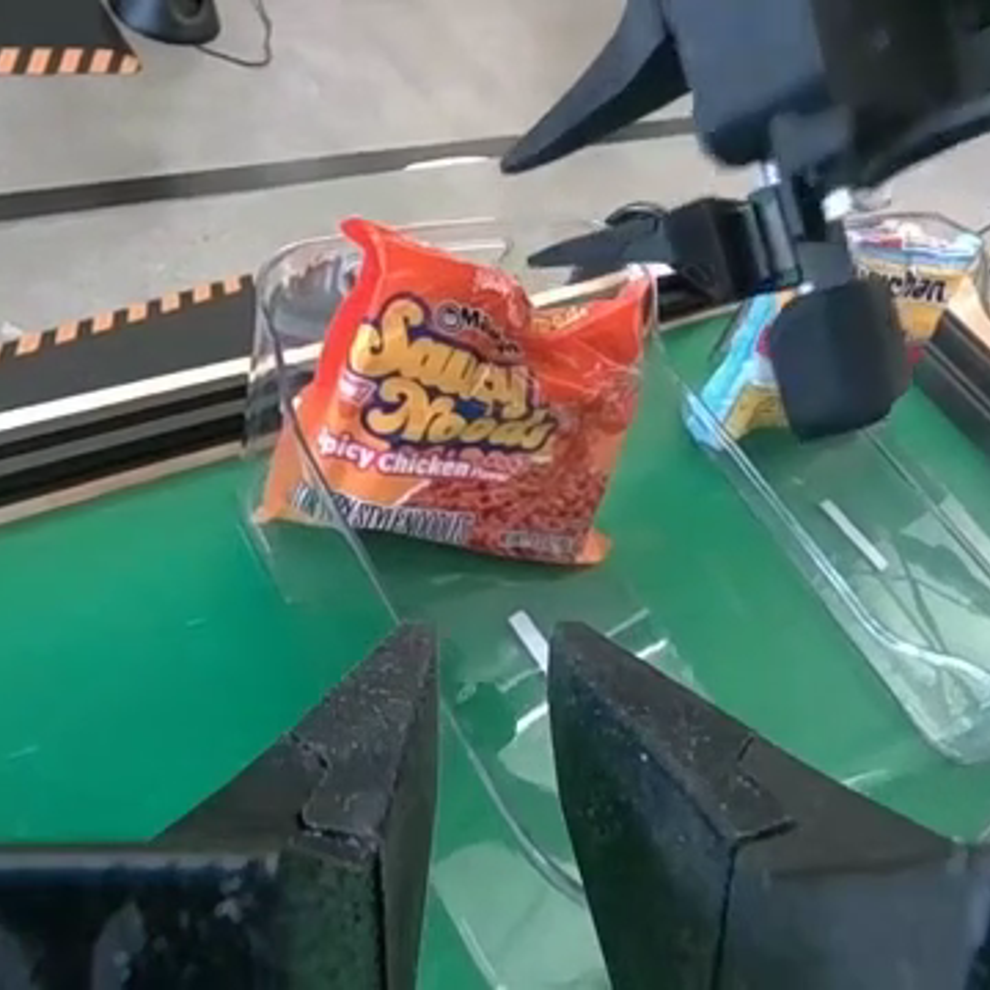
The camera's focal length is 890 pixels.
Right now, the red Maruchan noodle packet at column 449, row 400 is 0.209 meters from the gripper tips.
